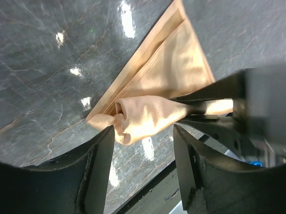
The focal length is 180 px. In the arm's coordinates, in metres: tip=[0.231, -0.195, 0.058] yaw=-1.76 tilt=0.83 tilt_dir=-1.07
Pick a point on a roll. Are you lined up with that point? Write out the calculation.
Roll: pixel (147, 115)
Where the gripper would land, going straight down: (126, 119)
Gap right in the image: about 0.022 m
Gap up in the image: about -0.001 m
Image right, in the arm's axes = (cos(yaw), sin(yaw)) = (cos(-1.76), sin(-1.76)) = (-0.188, -0.982)
Image up, in the arm's axes = (-sin(yaw), cos(yaw)) = (0.982, -0.188)
Move = gap right * image right + gap up * image up = 0.022 * (-0.188, -0.982) + (-0.001) * (0.982, -0.188) = (-0.005, -0.021) m
Goal = tip + move = (0.231, -0.195) + (-0.005, -0.021) = (0.226, -0.216) m
Distance to move = sqrt((-0.005)^2 + (-0.021)^2) = 0.022 m
Lined up (within 0.02 m)? 0.022 >= 0.02, so no
